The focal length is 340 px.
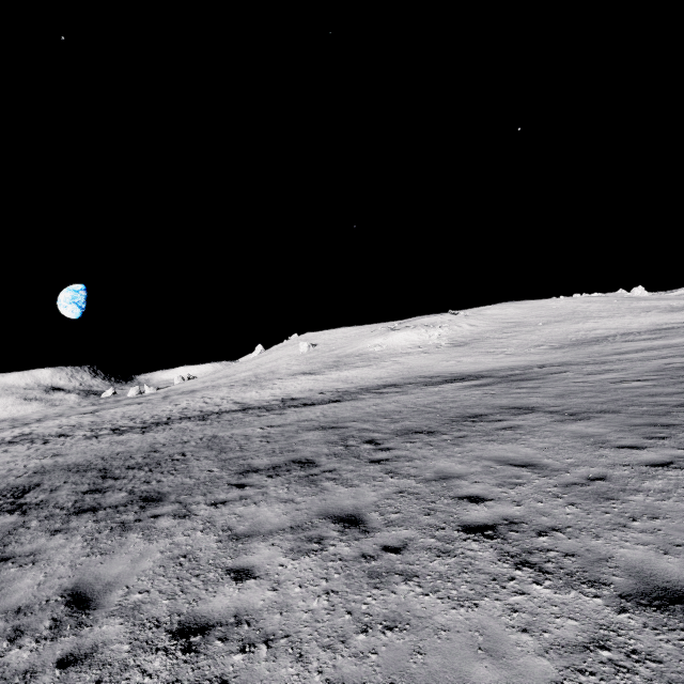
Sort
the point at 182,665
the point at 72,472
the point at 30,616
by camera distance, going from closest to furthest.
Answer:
1. the point at 182,665
2. the point at 30,616
3. the point at 72,472

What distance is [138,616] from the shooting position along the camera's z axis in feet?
14.9

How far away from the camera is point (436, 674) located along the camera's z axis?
10.1ft

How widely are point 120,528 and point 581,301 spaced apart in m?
75.6

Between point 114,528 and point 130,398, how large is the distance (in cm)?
7928

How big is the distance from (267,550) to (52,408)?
9979cm

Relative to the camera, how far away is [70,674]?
375 centimetres

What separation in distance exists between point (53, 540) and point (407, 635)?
8.07 m

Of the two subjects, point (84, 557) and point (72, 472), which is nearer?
point (84, 557)

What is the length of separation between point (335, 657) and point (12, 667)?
3872 mm

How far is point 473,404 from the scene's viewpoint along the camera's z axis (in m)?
14.6

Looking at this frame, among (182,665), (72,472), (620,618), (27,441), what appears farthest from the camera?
(27,441)

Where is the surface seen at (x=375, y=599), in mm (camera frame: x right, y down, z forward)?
(408, 3115, 4145)

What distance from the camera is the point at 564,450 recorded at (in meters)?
7.89

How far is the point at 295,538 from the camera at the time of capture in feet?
19.3

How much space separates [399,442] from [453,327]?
44.9 metres

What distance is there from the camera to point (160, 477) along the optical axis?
11109mm

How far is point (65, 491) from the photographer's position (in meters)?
11.3

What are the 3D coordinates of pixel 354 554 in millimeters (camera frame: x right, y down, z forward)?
(185, 3194, 5148)

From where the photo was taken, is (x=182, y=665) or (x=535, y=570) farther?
(x=535, y=570)

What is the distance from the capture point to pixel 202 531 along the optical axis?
671cm

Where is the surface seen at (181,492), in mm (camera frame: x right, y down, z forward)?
(-4369, 4078, 9289)

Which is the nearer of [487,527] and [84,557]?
[487,527]
